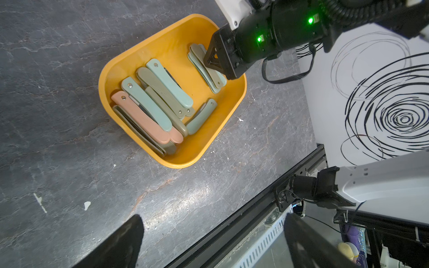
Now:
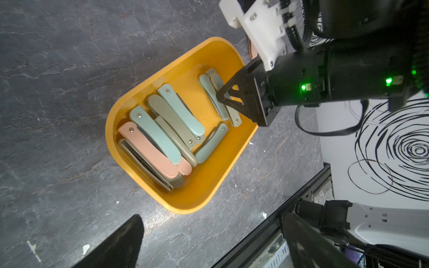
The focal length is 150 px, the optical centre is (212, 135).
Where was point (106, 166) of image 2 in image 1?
[103, 132]
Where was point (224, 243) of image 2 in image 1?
[220, 212]
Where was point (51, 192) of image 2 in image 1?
[53, 152]
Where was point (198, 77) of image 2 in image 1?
[187, 54]
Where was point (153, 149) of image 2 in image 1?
[144, 116]
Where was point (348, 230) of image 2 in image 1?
[337, 192]
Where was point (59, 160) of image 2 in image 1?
[59, 124]
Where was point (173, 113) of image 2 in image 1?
[162, 85]
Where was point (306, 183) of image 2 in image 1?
[300, 161]
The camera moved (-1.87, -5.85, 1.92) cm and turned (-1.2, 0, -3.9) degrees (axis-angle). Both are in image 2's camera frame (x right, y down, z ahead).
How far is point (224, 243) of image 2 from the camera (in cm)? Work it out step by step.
Same point in image 1: (220, 212)
Lens distortion: small, but non-square pixels can throw off triangulation
Estimated depth ≈ 30.3 cm
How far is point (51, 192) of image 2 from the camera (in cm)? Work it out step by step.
Same point in image 1: (53, 152)
Lens distortion: small
Without the rotation = (53, 152) rotated by (1.2, 0, 3.9) degrees = (53, 138)
Parallax in y = 138 - 192 = -54 px
Pixels from centre = 138 - 135 = 3 px
Depth = (focal length × move down - pixels from centre × move ahead) / parallax = (150 × (-5.85) - 3 × 1.92) / (-54) = (-877.5 - 5.76) / (-54) = -883.26 / (-54) = 16.4 cm
